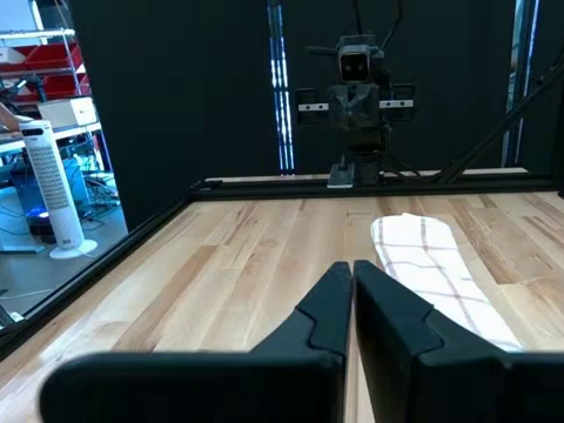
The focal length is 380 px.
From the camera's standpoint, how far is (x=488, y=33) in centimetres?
99.8

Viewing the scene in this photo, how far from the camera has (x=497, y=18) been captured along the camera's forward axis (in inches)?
38.56

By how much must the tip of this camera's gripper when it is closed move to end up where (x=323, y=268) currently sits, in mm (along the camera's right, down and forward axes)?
(34, 54, 384)

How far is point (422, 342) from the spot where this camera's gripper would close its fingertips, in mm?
49

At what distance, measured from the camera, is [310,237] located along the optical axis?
0.585m

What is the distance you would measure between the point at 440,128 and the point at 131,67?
94.7 centimetres

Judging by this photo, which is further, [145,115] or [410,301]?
[145,115]

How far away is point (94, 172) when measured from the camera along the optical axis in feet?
10.366

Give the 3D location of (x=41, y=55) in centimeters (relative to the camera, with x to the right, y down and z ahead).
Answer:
(-174.7, -114.0, 296.7)

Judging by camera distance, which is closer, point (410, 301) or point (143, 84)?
point (410, 301)

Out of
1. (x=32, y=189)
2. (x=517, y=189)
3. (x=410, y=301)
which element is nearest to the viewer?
(x=410, y=301)

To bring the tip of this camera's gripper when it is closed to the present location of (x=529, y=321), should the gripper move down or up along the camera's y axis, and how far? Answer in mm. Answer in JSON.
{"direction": "down", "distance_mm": 88}

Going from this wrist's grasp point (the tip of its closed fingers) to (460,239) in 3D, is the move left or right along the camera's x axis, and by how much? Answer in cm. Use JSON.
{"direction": "right", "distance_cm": 23.7}

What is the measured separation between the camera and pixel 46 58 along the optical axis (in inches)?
117.02

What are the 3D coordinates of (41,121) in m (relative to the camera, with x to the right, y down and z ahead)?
(-1.309, -0.492, 2.220)

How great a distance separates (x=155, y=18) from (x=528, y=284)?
114.9 centimetres

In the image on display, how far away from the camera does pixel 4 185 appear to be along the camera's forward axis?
9.073 ft

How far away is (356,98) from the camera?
0.532 meters

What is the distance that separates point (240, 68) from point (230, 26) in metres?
0.115

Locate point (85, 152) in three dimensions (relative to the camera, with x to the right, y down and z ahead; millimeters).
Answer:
(-1498, -454, 3075)

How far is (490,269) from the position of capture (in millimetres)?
442

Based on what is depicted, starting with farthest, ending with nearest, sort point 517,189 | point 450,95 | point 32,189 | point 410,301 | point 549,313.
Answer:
point 32,189
point 450,95
point 517,189
point 549,313
point 410,301

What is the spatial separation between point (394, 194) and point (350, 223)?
16.5cm

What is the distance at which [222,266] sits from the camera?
20.86 inches

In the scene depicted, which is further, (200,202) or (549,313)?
(200,202)

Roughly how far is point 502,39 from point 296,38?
1.883 ft

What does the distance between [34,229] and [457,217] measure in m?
2.885
